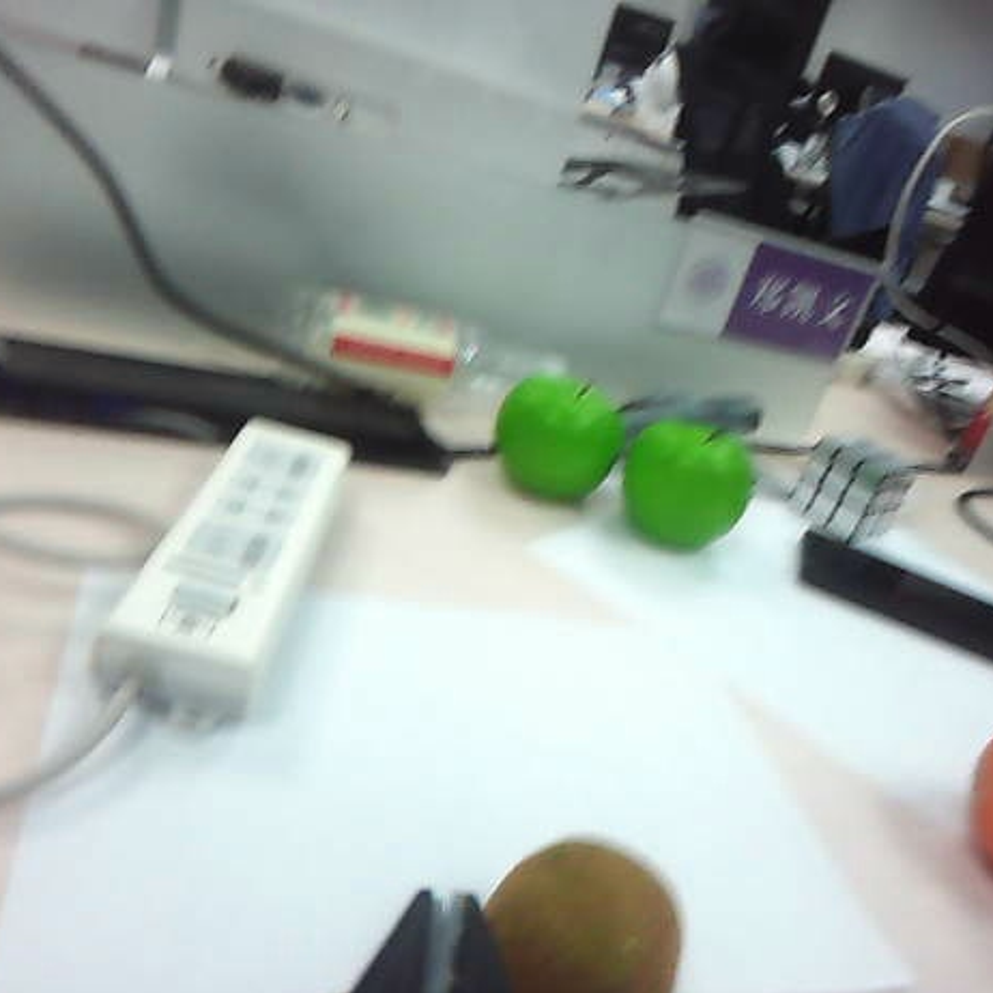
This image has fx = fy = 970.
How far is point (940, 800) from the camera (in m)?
0.462
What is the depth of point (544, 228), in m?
0.694
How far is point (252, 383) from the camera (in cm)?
61.2
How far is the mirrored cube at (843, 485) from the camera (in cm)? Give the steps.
Physical size ≈ 7.3 cm
Edges: (807, 467), (895, 511)
Size in the image = √((895 − 807)² + (511 − 467)²) = 98 px
Distance from the camera = focal length × physical size / size in the image = 970 × 7.3 / 98 = 72.3 cm
